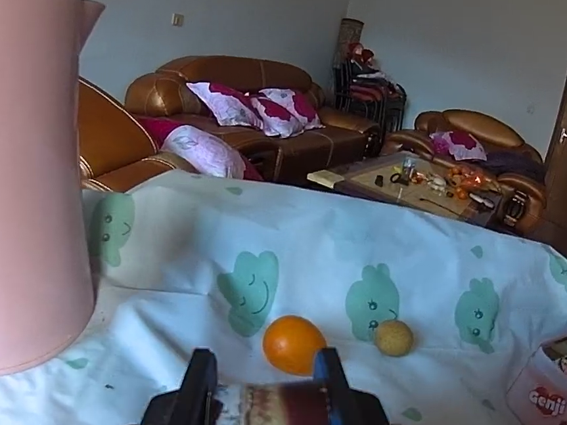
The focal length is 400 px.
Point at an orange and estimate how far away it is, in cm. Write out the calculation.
Location: (295, 339)
Endpoints: (279, 369), (305, 319)
Span in pixels = sqrt((305 - 279)**2 + (369 - 319)**2) = 56 px
True span ~ 3.3 cm
Depth = focal length * true span / span in pixels = 400 * 3.3 / 56 = 23.6 cm
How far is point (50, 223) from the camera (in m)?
0.195
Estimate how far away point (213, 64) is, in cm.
258.6
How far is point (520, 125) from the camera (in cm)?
345.3
